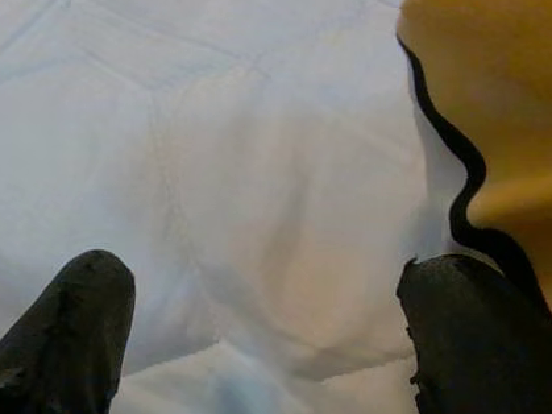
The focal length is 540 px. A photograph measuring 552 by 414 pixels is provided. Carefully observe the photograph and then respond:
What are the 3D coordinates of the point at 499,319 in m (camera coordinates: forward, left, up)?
(0.079, -0.032, -0.016)

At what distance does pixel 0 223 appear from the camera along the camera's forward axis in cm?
19.1

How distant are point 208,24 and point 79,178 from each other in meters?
0.079

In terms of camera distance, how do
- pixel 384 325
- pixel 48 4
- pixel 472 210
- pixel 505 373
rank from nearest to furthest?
pixel 505 373
pixel 472 210
pixel 384 325
pixel 48 4

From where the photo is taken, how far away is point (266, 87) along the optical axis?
198 mm

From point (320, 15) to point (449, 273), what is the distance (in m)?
0.145

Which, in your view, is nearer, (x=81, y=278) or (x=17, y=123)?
(x=81, y=278)

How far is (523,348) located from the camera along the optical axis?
0.072m

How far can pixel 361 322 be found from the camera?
0.560 ft

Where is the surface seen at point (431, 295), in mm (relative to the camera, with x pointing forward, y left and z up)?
(95, -27, -16)

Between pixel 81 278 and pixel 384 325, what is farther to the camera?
pixel 384 325

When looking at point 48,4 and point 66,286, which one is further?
point 48,4

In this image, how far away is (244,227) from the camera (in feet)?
0.594

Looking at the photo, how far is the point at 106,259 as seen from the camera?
0.098 m

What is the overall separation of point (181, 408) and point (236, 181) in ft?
0.272

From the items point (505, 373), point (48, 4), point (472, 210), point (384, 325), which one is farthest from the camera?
point (48, 4)

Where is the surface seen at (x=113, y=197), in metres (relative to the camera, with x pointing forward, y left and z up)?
(0.188, 0.058, 0.004)

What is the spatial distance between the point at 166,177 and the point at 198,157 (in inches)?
0.52

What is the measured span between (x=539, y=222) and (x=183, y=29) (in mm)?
162

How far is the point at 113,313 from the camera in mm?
89

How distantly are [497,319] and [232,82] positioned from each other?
145 millimetres

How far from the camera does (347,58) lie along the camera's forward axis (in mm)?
201

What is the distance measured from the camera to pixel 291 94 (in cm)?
19.6
